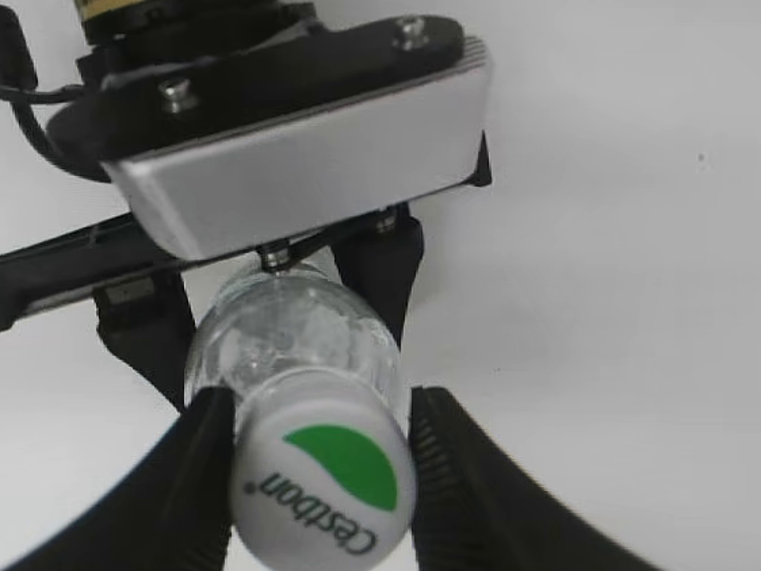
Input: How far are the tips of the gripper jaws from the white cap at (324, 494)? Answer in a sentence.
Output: I estimate 15 millimetres.
